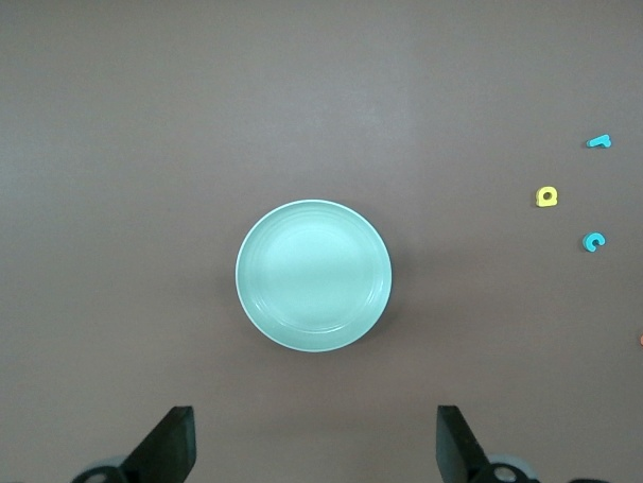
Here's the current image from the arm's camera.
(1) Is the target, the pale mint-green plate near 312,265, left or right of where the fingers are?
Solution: left
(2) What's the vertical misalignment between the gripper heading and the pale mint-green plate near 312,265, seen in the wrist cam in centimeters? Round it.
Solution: up by 2
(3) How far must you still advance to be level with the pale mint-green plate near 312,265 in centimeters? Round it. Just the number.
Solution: 38
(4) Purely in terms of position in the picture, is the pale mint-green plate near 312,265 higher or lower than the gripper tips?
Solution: higher
